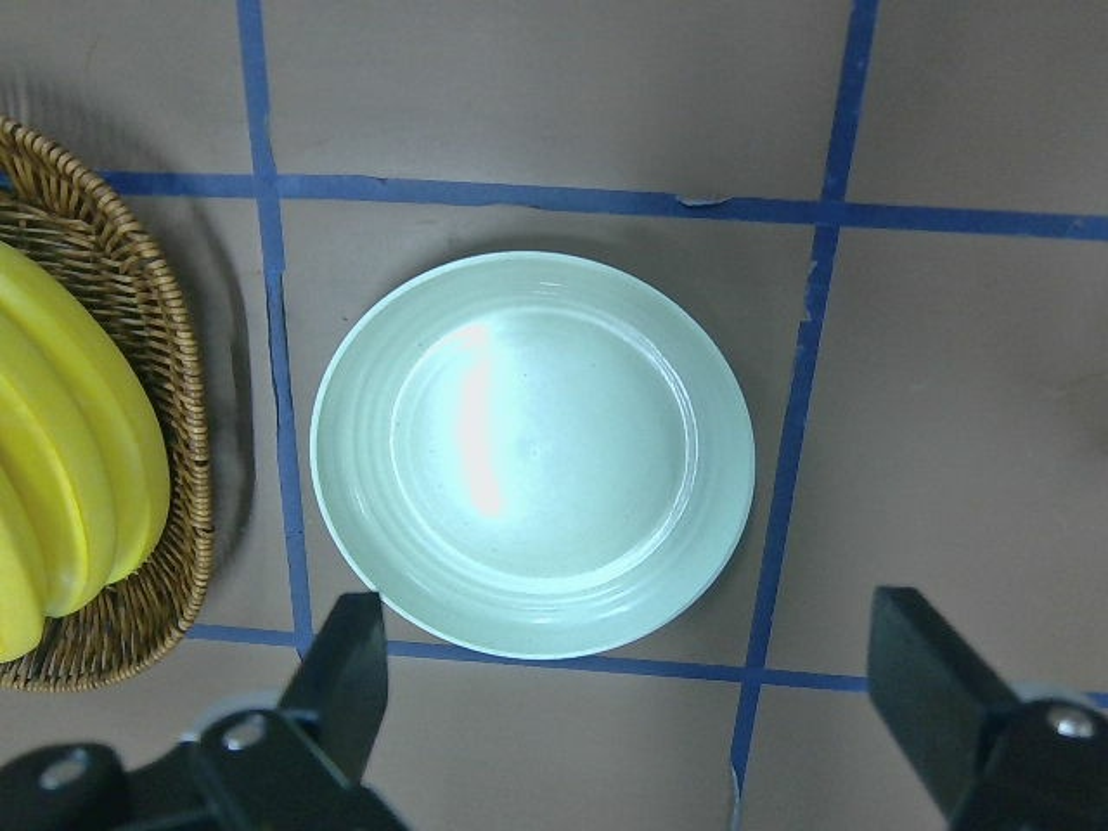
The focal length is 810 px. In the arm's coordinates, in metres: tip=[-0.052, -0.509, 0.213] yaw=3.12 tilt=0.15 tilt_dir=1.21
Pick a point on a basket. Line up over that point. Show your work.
Basket: pixel (63, 217)
Going straight down, the gripper lands at: (627, 342)
Offset right in the image ~ -0.241 m
Offset up in the image ~ 0.057 m
Image right, in the arm's axes = (cos(yaw), sin(yaw)) = (cos(3.12), sin(3.12)) = (-1.000, 0.022)
Image up, in the arm's axes = (-sin(yaw), cos(yaw)) = (-0.022, -1.000)
Move = offset right * image right + offset up * image up = -0.241 * (-1.000, 0.022) + 0.057 * (-0.022, -1.000) = (0.240, -0.062) m
Target = tip + move = (-0.052, -0.509) + (0.240, -0.062) = (0.188, -0.571) m
Length of the move = sqrt(0.240**2 + (-0.062)**2) = 0.248 m
Already lined up (within 0.02 m)? 0.248 >= 0.02, so no
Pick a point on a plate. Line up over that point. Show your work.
Plate: pixel (532, 440)
Going straight down, the gripper lands at: (627, 342)
Offset right in the image ~ -0.043 m
Offset up in the image ~ -0.047 m
Image right, in the arm's axes = (cos(yaw), sin(yaw)) = (cos(3.12), sin(3.12)) = (-1.000, 0.022)
Image up, in the arm's axes = (-sin(yaw), cos(yaw)) = (-0.022, -1.000)
Move = offset right * image right + offset up * image up = -0.043 * (-1.000, 0.022) + (-0.047) * (-0.022, -1.000) = (0.044, 0.046) m
Target = tip + move = (-0.052, -0.509) + (0.044, 0.046) = (-0.008, -0.463) m
Length of the move = sqrt(0.044**2 + 0.046**2) = 0.064 m
Already lined up (within 0.02 m)? 0.064 >= 0.02, so no
